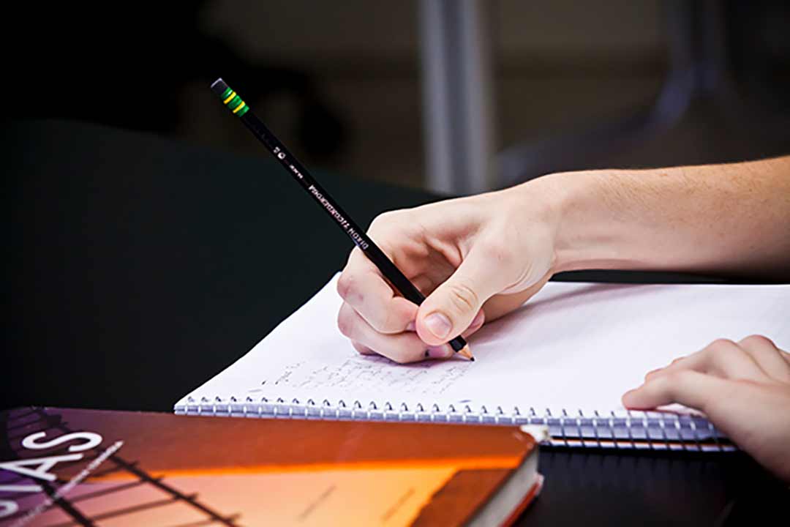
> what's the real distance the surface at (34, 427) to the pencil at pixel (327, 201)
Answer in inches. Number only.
7.3
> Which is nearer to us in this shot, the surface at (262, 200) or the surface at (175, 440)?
surface at (175, 440)
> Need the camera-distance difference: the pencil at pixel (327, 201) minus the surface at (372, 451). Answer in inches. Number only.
5.3
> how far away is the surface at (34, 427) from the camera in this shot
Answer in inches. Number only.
25.3
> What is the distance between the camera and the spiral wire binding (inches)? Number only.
25.5
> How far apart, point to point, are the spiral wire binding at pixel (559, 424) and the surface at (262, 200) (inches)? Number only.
17.0
